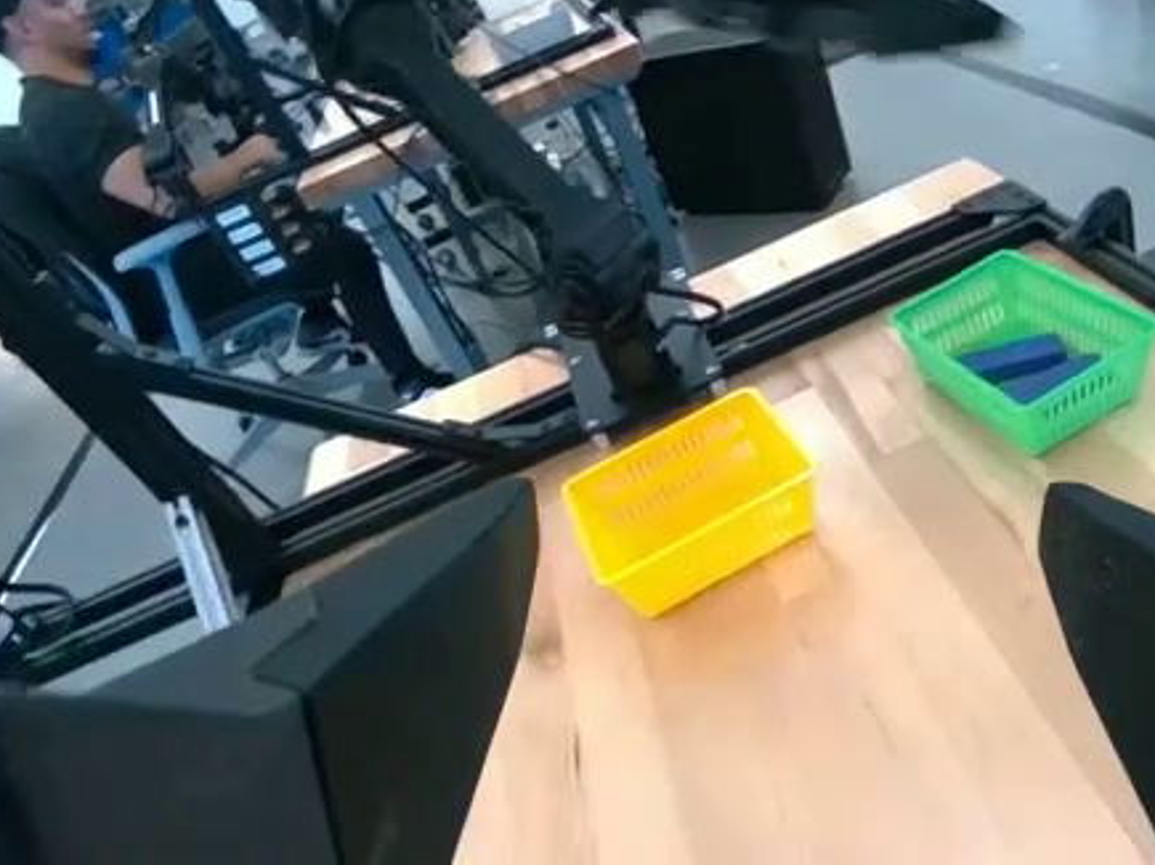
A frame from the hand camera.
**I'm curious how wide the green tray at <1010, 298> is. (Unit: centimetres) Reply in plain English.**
It's about 16.4 cm across.

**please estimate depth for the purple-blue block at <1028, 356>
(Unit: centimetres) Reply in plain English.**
Roughly 59.7 cm.

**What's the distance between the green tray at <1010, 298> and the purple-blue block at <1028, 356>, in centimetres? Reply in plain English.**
Roughly 7.5 cm.

